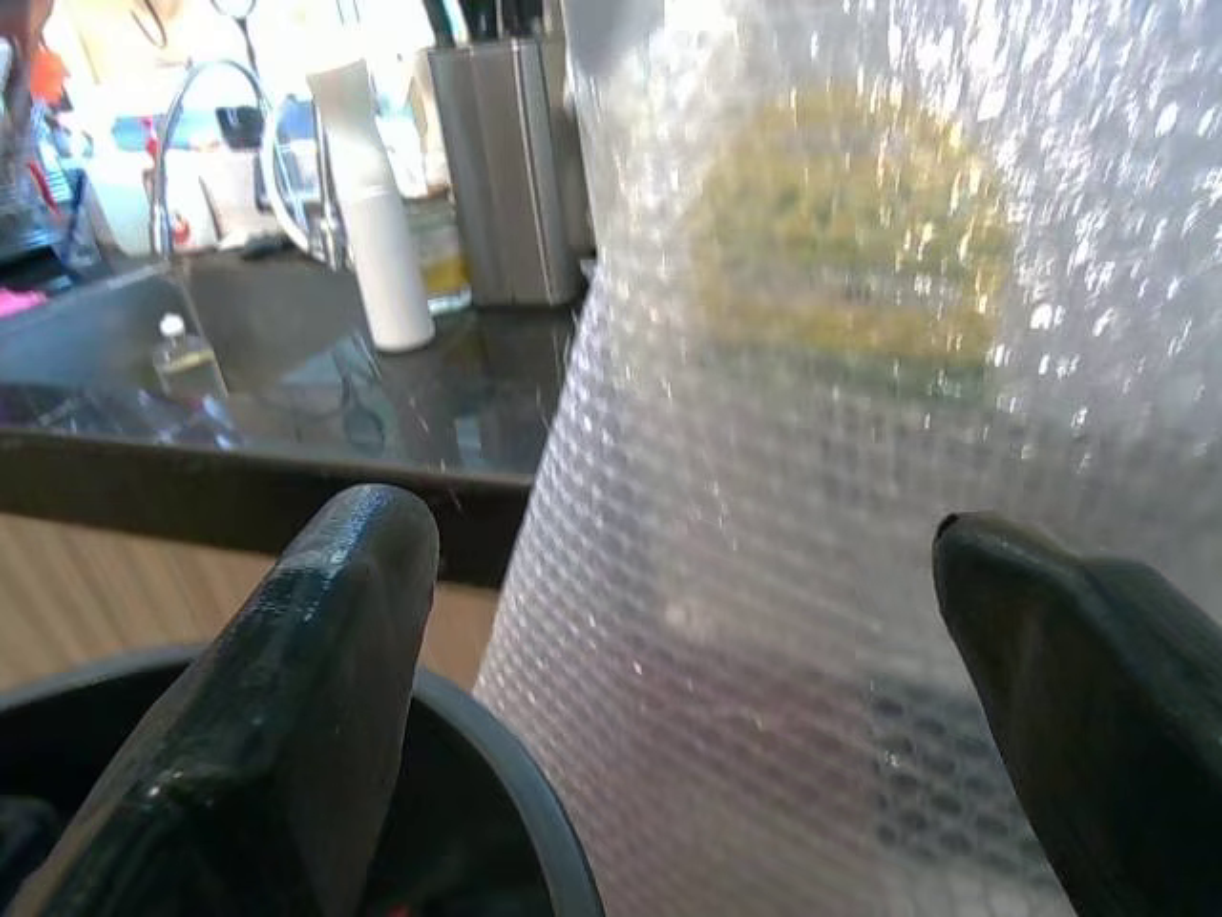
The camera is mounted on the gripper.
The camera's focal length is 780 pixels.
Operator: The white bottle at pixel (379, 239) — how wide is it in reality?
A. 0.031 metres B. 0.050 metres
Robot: B. 0.050 metres
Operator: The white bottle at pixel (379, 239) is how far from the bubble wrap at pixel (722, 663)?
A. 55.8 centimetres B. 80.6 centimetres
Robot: A. 55.8 centimetres
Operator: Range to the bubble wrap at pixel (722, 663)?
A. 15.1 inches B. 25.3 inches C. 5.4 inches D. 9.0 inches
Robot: D. 9.0 inches
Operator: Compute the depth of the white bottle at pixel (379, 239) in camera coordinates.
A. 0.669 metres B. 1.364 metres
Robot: A. 0.669 metres
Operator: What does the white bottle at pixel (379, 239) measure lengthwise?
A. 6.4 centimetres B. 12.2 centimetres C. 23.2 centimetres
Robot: C. 23.2 centimetres
